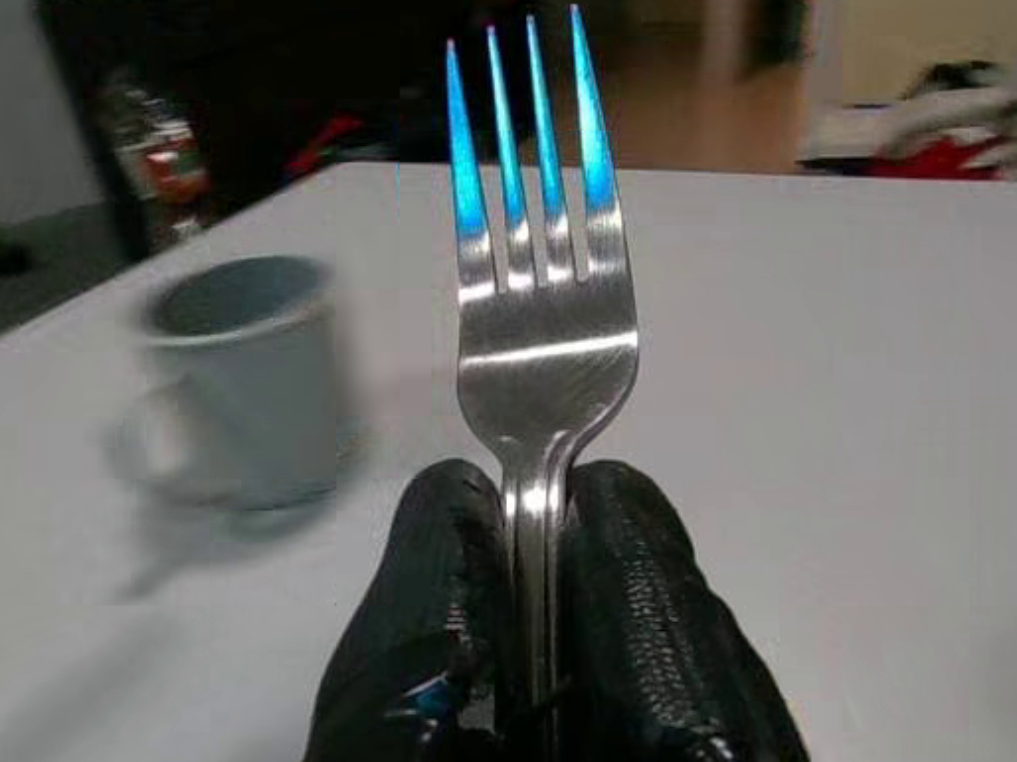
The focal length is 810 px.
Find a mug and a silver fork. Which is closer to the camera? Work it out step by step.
Mug: at (240, 428), depth ≈ 29.6 cm
Silver fork: at (549, 347), depth ≈ 11.5 cm
Compare the depths: 11.5 < 29.6
Closer: silver fork
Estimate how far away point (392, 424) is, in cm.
37.2
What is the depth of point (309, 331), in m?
0.288
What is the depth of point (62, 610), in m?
0.305
